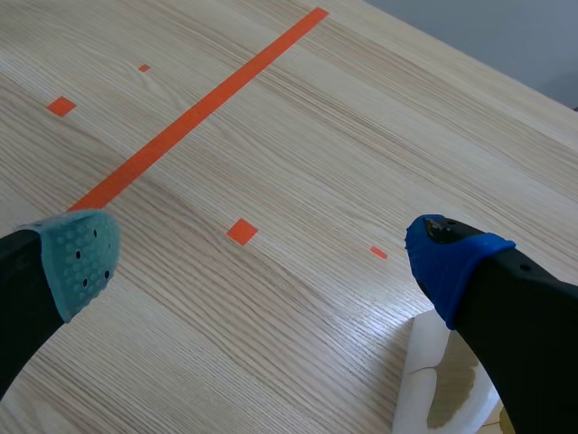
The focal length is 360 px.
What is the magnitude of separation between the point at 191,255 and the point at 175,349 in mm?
72

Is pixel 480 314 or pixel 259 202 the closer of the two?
pixel 480 314

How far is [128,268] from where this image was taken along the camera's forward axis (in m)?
0.277

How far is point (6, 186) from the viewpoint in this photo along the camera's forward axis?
293mm

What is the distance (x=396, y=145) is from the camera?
363 millimetres

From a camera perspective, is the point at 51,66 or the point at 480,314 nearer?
the point at 480,314

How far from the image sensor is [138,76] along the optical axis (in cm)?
35.5

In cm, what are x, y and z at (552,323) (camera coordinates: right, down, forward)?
(4.9, 2.1, 6.6)

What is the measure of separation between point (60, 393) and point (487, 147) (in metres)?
0.441

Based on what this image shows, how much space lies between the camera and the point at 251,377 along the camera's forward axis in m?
0.258

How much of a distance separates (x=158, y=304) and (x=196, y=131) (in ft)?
0.535

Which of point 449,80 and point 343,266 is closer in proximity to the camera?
point 343,266

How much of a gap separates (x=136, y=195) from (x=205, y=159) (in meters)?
0.068

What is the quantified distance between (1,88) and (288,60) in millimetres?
280

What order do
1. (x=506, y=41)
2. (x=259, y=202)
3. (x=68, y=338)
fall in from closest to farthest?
(x=68, y=338) < (x=259, y=202) < (x=506, y=41)

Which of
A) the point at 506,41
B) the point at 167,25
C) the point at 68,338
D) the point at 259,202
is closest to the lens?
the point at 68,338

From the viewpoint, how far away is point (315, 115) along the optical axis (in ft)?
1.190

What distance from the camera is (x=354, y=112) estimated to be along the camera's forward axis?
371 mm

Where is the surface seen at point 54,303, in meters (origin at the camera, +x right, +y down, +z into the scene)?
(-0.060, 0.022, 0.087)

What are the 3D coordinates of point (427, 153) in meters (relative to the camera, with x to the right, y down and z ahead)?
(0.137, -0.064, 0.365)

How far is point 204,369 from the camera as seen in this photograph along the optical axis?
10.05 inches

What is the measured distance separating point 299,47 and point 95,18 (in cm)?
22.3

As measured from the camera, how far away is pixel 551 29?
42.70 inches
